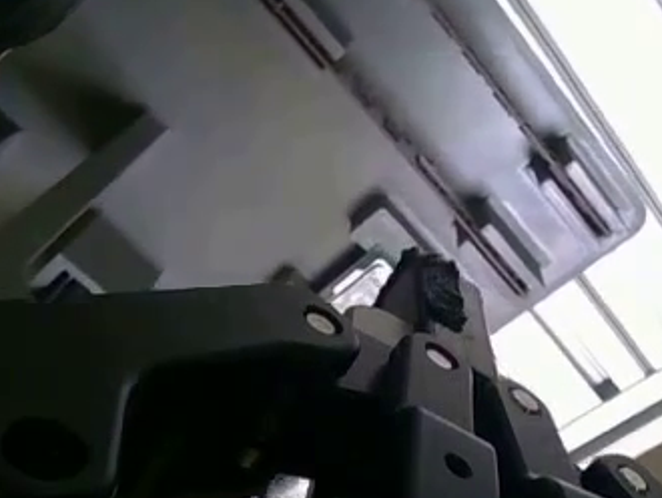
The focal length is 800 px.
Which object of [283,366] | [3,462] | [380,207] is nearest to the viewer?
[3,462]

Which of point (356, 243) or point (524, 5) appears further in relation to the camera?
point (356, 243)

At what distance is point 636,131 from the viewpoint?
0.288m

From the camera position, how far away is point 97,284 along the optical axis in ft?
0.940

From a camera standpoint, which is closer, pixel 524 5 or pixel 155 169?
pixel 524 5

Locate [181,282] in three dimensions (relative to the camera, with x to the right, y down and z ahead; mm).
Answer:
(-59, 14, 323)

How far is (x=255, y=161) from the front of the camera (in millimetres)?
300

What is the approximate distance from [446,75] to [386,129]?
29mm

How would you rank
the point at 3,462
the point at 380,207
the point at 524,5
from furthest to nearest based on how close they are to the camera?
the point at 380,207 > the point at 524,5 > the point at 3,462

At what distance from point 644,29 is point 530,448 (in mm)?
214

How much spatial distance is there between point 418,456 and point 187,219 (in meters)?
0.238

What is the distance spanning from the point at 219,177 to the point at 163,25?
0.055 meters

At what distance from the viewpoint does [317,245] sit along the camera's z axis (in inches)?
12.28

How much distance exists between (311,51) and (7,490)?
21.4 centimetres

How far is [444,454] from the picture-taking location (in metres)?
0.089

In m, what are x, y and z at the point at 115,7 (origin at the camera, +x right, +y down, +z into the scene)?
(-0.071, -0.080, 0.283)

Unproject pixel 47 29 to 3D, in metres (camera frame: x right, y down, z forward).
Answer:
(-0.082, -0.063, 0.248)

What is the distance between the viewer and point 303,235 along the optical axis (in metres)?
0.311

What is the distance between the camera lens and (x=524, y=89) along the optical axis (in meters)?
0.279

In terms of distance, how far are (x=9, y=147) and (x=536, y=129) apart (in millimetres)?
193

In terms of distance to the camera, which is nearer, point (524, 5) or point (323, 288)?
point (524, 5)

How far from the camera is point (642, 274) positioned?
0.312m

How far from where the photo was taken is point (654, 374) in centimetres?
33.0
